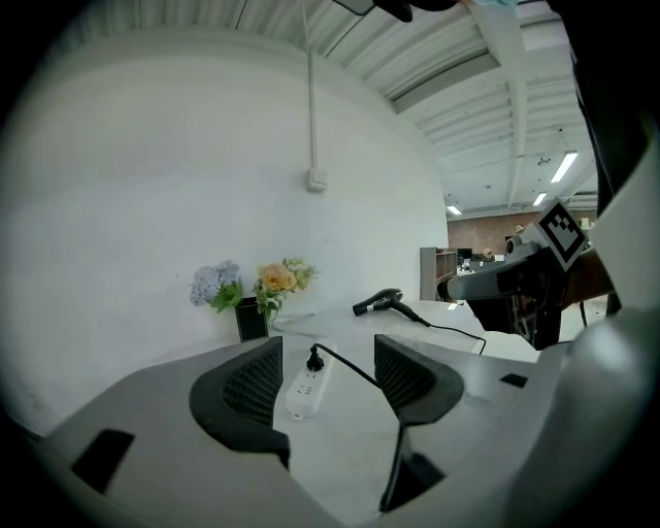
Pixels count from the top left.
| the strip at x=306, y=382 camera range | 9.8 inches |
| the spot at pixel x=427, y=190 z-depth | 51.7 inches |
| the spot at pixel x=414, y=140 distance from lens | 49.3 inches |
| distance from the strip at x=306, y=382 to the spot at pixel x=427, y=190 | 69.0 inches |
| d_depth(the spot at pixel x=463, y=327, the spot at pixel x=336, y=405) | 7.7 inches |
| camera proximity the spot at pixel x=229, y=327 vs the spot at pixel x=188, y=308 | The spot at pixel x=188, y=308 |
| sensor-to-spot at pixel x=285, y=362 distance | 13.6 inches |
